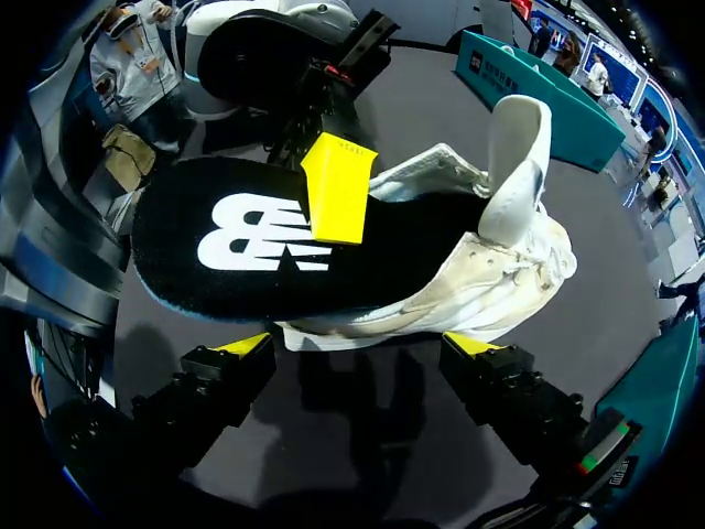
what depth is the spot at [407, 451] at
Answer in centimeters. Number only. 13.6
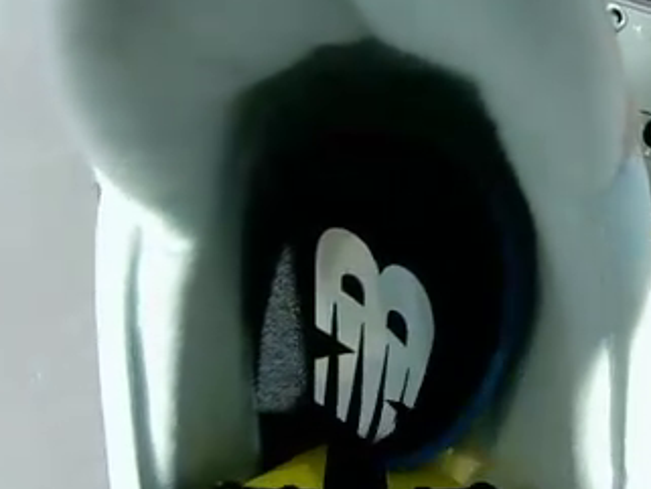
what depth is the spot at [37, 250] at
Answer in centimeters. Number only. 15.6
